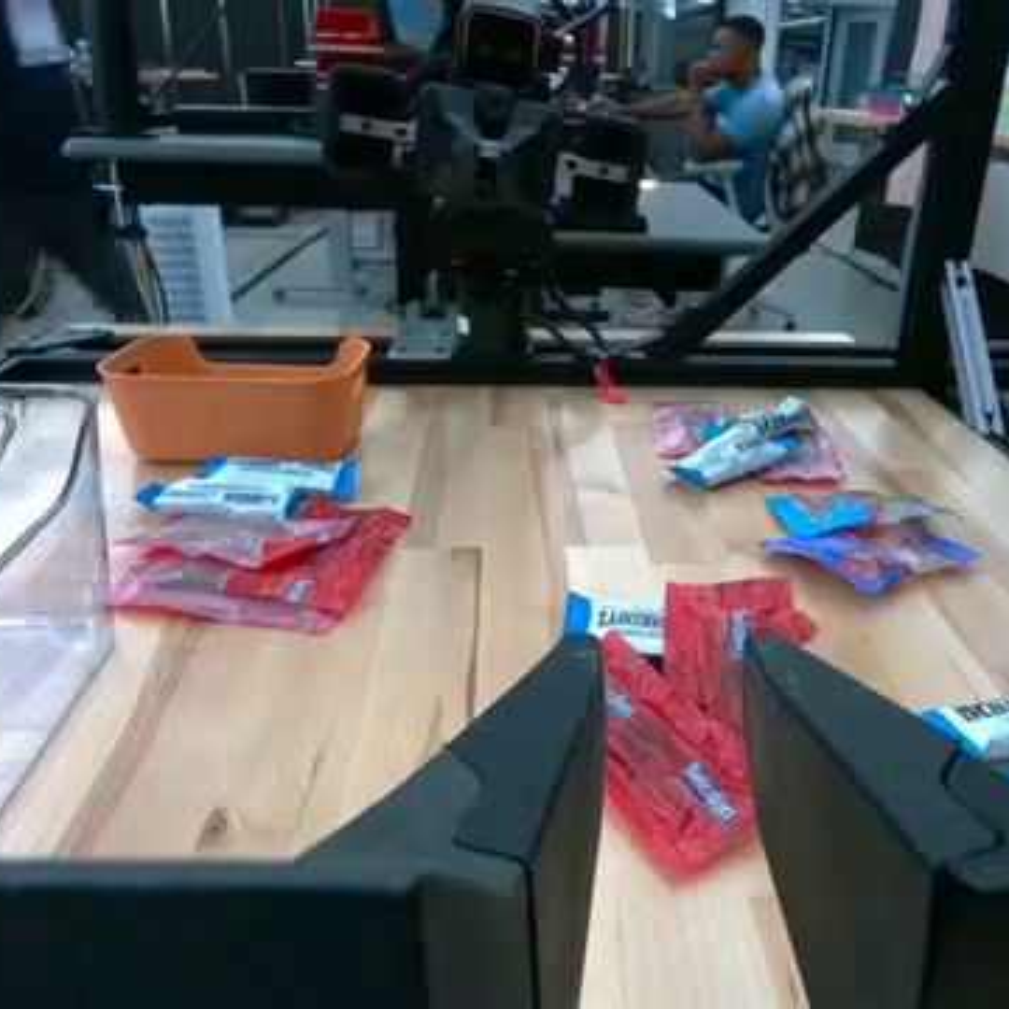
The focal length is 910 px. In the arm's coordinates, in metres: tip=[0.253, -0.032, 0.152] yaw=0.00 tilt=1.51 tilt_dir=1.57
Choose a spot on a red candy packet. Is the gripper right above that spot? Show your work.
Red candy packet: pixel (676, 760)
Where the gripper would land: below the picture
Gap right in the picture ≈ 0.025 m
Gap up in the picture ≈ 0.169 m
Picture right, in the arm's axes = (cos(yaw), sin(yaw)) = (cos(0.00), sin(0.00)) = (1.000, 0.000)
Picture up, in the arm's axes = (-sin(yaw), cos(yaw)) = (0.000, 1.000)
Move = gap right * picture right + gap up * picture up = 0.025 * (1.000, 0.000) + 0.169 * (0.000, 1.000) = (0.025, 0.169) m
Goal = tip + move = (0.253, -0.032) + (0.025, 0.169) = (0.278, 0.137) m
Length of the move = sqrt(0.025^2 + 0.169^2) = 0.171 m
Lined up (within 0.02 m)? 0.171 >= 0.02, so no
